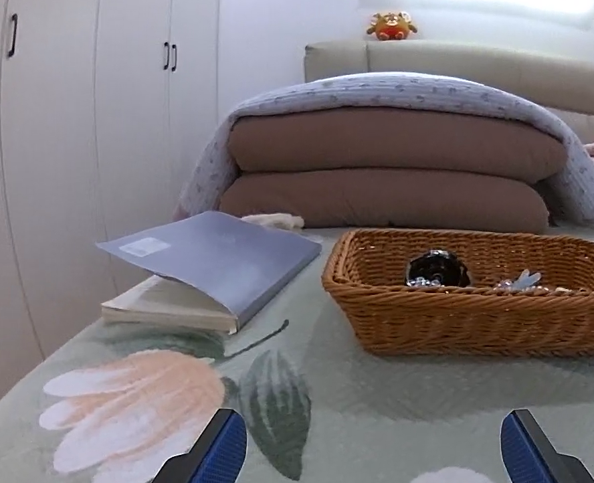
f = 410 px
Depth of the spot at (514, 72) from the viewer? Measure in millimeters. ~1525 mm.
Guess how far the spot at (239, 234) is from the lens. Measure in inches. ~21.4 in.
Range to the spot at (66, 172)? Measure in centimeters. ~112.4 cm.
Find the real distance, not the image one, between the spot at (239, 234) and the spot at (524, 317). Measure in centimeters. ~37.7 cm.
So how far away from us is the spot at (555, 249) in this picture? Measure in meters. ~0.389 m.
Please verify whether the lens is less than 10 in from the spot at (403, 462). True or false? True.
